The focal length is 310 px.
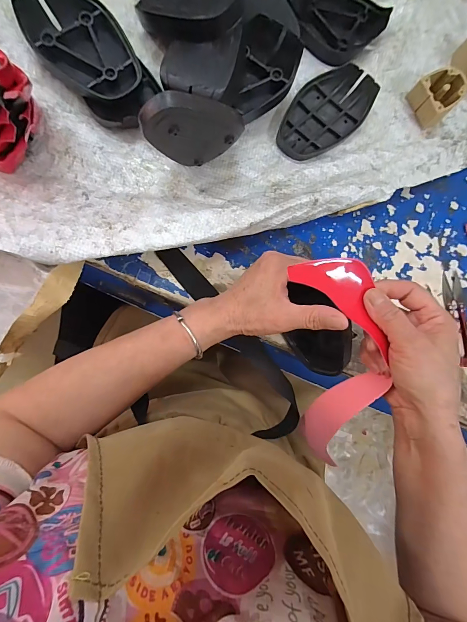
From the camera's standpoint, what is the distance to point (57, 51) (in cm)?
31.1

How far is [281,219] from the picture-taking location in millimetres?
333

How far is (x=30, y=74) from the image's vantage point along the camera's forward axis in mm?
325

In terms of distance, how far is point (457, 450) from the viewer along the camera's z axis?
9.51 inches

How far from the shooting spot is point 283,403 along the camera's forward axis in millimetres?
429

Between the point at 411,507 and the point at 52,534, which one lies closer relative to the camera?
the point at 52,534

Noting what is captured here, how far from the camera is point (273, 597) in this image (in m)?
0.174

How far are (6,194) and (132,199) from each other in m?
0.122

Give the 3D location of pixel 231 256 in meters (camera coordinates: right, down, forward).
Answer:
(-0.002, -0.063, 0.355)

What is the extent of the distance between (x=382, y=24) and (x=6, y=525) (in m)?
0.576

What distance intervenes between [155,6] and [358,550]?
1.688ft

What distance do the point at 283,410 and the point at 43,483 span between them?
0.287 meters

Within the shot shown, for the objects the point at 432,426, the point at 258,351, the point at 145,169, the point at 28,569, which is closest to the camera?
the point at 28,569

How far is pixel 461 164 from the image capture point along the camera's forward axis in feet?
1.307

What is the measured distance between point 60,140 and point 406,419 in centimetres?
43.0

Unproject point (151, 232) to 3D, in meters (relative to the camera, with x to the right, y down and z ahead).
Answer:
(-0.079, -0.075, 0.299)

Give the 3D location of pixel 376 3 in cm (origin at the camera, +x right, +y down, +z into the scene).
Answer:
(17.4, -37.5, 37.9)

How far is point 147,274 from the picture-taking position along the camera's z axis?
0.339 m

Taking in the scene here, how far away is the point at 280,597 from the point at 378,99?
50.0 centimetres

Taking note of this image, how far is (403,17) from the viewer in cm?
38.1

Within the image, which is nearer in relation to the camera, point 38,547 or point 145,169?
point 38,547

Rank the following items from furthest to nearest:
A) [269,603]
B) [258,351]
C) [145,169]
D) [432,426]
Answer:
[258,351] > [145,169] > [432,426] > [269,603]

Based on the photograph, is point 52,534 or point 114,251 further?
point 114,251
